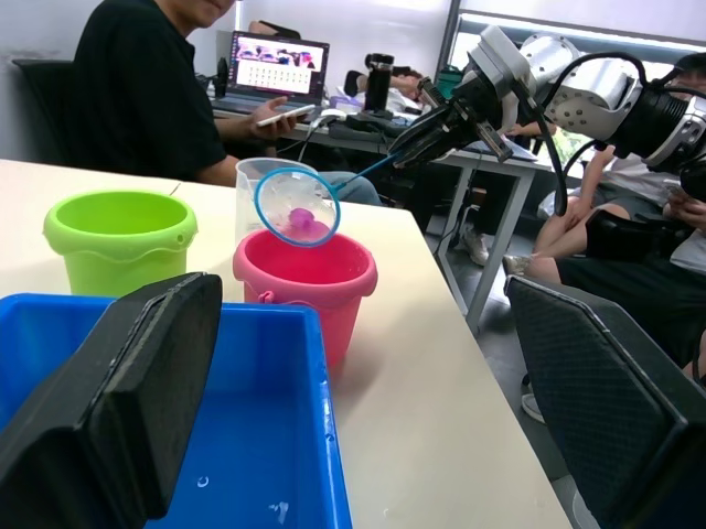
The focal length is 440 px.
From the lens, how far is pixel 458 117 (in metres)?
0.39

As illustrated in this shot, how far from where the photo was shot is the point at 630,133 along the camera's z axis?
395 millimetres

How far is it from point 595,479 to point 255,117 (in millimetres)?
1117

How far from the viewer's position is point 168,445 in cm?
7.0

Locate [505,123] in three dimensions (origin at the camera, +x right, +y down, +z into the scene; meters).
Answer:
(0.147, -0.131, 0.396)

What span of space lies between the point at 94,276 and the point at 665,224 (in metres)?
1.26

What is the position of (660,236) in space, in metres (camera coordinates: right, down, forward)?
(0.789, -0.074, 1.069)

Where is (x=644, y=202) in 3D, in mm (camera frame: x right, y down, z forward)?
(921, -196, 1314)

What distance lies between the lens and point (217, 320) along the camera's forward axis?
0.328 feet

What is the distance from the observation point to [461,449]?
317mm

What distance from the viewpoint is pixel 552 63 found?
0.39 meters

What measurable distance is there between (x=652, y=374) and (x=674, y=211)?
1268mm

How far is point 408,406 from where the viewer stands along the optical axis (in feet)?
1.14

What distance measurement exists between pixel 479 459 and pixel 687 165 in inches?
12.76

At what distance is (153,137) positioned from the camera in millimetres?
860

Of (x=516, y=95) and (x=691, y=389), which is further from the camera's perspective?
(x=516, y=95)

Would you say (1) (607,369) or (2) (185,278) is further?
(2) (185,278)

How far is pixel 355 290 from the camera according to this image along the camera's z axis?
32.6 cm

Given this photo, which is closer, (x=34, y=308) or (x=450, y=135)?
(x=34, y=308)

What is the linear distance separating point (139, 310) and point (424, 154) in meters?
0.36

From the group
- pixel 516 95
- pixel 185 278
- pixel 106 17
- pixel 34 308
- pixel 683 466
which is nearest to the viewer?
pixel 683 466

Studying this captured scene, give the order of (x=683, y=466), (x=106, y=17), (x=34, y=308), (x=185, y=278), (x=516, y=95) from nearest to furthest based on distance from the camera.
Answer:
(x=683, y=466) → (x=185, y=278) → (x=34, y=308) → (x=516, y=95) → (x=106, y=17)

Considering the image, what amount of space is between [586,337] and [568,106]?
40.4 centimetres
